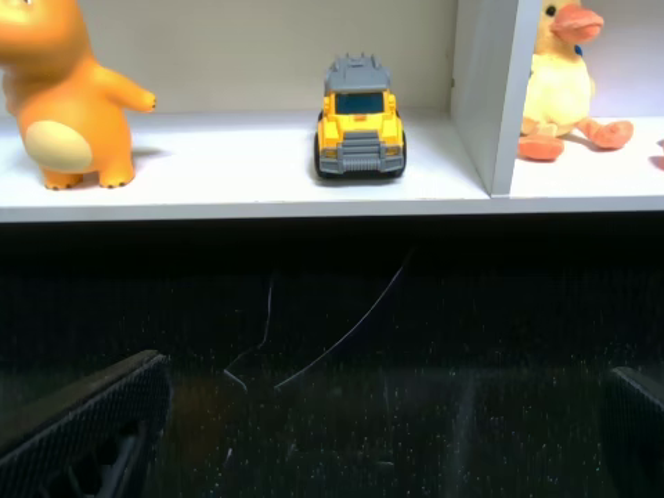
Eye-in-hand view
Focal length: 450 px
Input: how far is the spot at x=518, y=79 from the yellow toy truck near x=360, y=118 in real life
Output: Around 9.7 cm.
Input: I'd like to know which is nearer the camera: the spot at x=631, y=423 or the spot at x=534, y=199.
Output: I'd say the spot at x=631, y=423.
Input: If I'm looking through this camera, how far away is the yellow toy truck near x=360, y=118?
Output: It's 28.9 cm away.
Input: Distance of the spot at x=295, y=180 relative to the spot at x=20, y=241?
Output: About 32.1 cm.
Input: Depth of the spot at x=295, y=180 from the viewer?
Output: The spot at x=295, y=180 sits about 32.2 cm away.
